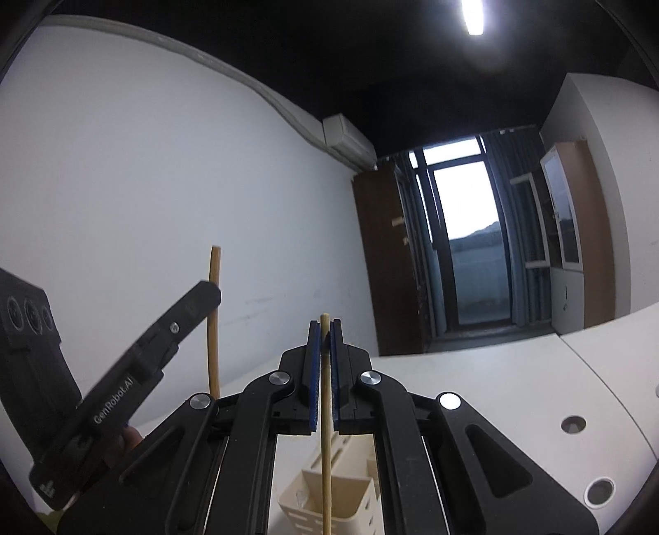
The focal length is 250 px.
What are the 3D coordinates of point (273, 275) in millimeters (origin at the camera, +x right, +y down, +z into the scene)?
(-272, 19, 1228)

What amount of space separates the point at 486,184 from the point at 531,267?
112.2 cm

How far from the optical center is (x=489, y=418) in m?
0.354

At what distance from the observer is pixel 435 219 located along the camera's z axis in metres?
2.856

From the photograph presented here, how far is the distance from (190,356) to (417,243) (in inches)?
88.88

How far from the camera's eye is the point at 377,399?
7.5 cm

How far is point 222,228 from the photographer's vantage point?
0.993 meters

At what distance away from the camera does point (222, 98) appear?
1.015m

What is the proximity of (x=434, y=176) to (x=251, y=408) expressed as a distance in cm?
332.0

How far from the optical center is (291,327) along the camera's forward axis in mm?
1281

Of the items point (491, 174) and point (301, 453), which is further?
point (491, 174)

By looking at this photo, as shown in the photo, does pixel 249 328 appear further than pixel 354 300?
No

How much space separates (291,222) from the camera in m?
1.416

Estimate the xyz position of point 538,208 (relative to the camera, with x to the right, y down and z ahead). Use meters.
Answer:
(2.174, -0.654, 1.897)

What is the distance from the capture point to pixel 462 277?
280.1 cm

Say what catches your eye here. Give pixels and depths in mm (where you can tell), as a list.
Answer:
- cream utensil holder (350, 497)
- white table (515, 395): 384 mm

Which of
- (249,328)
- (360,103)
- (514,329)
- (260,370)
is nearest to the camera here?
(260,370)

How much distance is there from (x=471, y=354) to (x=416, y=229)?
6.705ft
